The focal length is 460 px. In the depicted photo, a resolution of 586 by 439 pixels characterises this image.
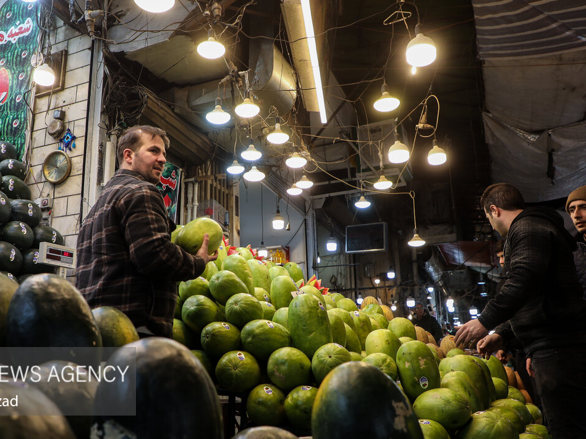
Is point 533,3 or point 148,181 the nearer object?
point 148,181

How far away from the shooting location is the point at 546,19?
445 centimetres

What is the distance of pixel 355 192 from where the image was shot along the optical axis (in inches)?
491

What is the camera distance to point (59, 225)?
20.6ft

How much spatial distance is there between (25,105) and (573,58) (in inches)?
284

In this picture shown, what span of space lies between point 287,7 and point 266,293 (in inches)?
137

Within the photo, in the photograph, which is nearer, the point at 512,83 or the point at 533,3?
the point at 533,3

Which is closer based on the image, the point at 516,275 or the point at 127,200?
the point at 127,200

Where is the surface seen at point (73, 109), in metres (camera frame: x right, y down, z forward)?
(-3.18, -1.60, 6.51)

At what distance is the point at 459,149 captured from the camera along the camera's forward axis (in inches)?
555

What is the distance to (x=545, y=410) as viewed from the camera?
264 cm

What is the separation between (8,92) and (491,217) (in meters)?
7.33

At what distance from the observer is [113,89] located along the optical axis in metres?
6.49

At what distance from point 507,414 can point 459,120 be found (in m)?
11.1

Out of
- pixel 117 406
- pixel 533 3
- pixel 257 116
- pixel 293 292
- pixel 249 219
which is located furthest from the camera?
pixel 249 219

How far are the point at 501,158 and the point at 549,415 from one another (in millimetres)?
5673

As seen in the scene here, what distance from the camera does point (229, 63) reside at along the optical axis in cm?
611

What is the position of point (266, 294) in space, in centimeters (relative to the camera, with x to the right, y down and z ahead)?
(-18, 50, 307)

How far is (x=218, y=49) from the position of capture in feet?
16.3

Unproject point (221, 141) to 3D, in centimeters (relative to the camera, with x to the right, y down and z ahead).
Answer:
(-136, -149, 873)

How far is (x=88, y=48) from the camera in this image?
21.7ft

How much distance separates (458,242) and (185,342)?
1361cm

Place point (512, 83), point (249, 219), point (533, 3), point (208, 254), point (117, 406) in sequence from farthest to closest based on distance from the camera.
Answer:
point (249, 219), point (512, 83), point (533, 3), point (208, 254), point (117, 406)
